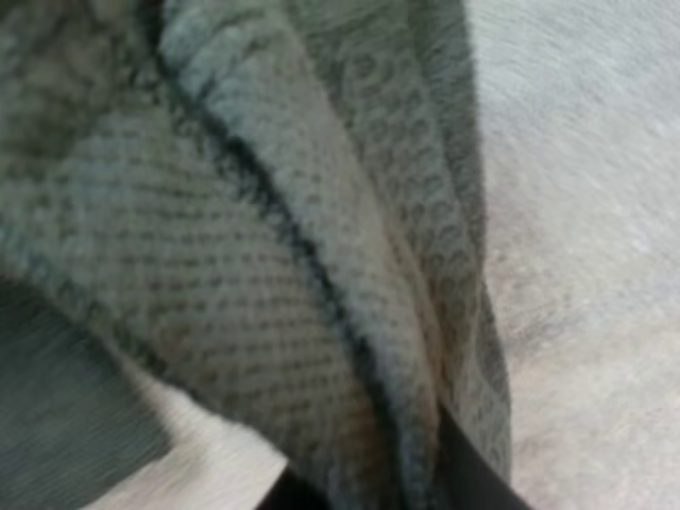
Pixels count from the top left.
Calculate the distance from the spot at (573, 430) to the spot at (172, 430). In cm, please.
My estimate is 16.1 cm.
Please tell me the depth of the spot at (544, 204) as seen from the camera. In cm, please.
23.3 cm or so.
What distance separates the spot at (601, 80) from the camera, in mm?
Its depth is about 226 mm.
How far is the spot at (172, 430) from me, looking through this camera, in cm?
Depth: 22.2 cm.
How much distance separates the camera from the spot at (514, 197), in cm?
About 22.9 cm from the camera.
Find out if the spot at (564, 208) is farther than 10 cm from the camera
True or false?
True
